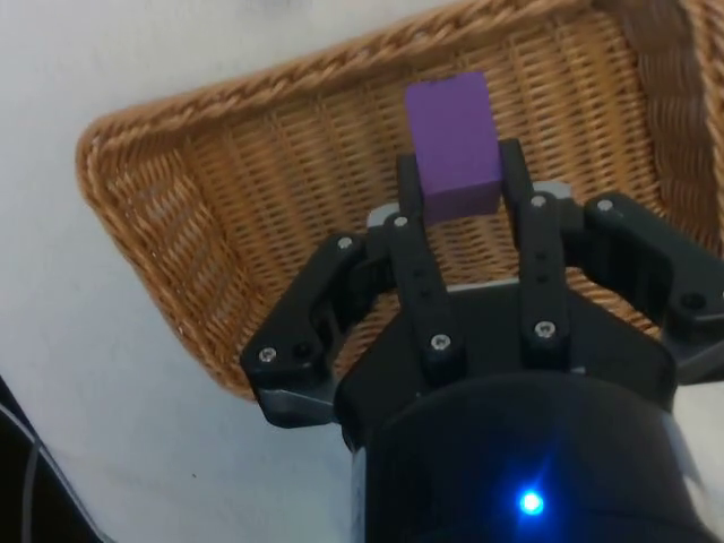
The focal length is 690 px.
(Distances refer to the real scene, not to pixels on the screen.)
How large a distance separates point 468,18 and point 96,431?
0.437 metres

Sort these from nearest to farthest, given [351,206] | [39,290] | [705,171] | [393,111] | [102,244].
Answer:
[705,171]
[393,111]
[351,206]
[102,244]
[39,290]

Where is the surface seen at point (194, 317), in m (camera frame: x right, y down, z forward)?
(-0.097, 0.019, 0.392)

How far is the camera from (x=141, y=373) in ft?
1.662

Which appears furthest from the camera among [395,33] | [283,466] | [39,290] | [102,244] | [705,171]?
[283,466]

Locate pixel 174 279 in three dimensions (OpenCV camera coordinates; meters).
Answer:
(-0.104, -0.002, 0.380)

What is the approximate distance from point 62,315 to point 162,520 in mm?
222

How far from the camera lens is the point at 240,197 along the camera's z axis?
39.1cm

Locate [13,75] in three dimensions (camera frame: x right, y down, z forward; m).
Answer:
(-0.197, -0.117, 0.389)

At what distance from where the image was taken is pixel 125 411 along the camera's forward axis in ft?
1.746

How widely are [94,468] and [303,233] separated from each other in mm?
318

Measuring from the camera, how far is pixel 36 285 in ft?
1.556

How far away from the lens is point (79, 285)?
46.8 centimetres

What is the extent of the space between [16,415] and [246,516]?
204 millimetres

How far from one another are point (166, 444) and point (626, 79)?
16.51 inches

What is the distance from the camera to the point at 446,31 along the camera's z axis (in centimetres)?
27.6

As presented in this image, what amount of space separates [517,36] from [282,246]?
0.172 metres

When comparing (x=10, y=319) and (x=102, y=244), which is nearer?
(x=102, y=244)

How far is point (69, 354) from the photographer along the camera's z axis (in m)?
0.507

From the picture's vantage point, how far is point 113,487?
586 millimetres

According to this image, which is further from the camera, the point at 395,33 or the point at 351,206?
the point at 351,206

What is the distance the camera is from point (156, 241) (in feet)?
1.216

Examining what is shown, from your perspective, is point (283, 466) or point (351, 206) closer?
point (351, 206)
